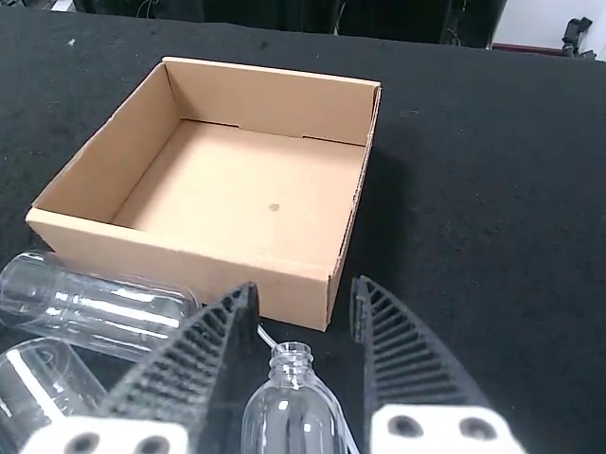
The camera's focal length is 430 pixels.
Relative to the camera, is pixel (582, 418) nearer than pixel (15, 118)?
1: No
2: Yes
-> 2
Pixel (188, 335) or pixel (579, 211), which one's closer?
1: pixel (188, 335)
2: pixel (579, 211)
-> 1
Determine whether pixel (174, 256) is located at a distance greater than 18 in from the camera.
1: Yes
2: No
-> 2
How much farther than pixel (298, 302) is pixel (561, 243) from the camera?
1: 0.7 in
2: 1.1 in
3: 1.8 in
4: 2.8 in
-> 3
Taking depth into account, what's the distance between pixel (188, 335) and pixel (298, 302)?
1: 3.7 in
2: 2.7 in
3: 5.3 in
4: 7.4 in
-> 1
What is the direct line distance between pixel (15, 118) and pixel (561, 243)?
1: 29.7 in
2: 14.9 in
3: 7.5 in
-> 2
